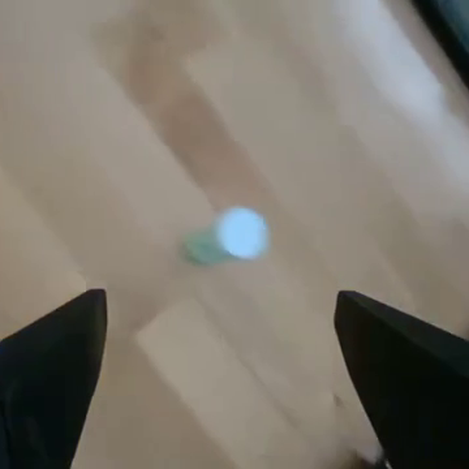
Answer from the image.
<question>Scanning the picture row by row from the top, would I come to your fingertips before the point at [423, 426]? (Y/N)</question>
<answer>Y</answer>
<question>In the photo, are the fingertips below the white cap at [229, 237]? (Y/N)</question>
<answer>Y</answer>
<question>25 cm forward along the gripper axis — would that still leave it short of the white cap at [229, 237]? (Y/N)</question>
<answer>N</answer>
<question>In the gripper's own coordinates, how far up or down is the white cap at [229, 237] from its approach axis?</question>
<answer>down: 2.3 cm</answer>
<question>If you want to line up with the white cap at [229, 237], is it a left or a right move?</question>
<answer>right</answer>
